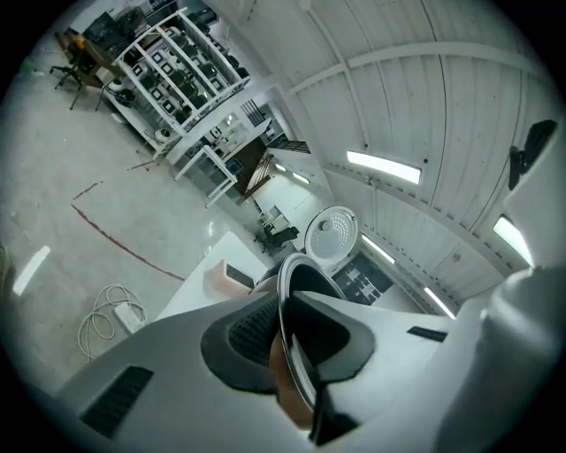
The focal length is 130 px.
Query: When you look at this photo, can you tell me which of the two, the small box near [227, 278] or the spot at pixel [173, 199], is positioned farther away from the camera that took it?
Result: The spot at pixel [173, 199], by depth.
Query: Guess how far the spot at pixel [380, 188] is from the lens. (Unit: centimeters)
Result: 211.9 centimeters.
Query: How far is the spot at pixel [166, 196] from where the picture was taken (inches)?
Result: It's about 55.2 inches away.
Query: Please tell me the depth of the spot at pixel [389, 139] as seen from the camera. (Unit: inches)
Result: About 55.8 inches from the camera.
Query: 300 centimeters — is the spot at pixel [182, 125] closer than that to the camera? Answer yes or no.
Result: yes
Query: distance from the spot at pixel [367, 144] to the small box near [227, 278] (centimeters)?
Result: approx 262.1 centimeters
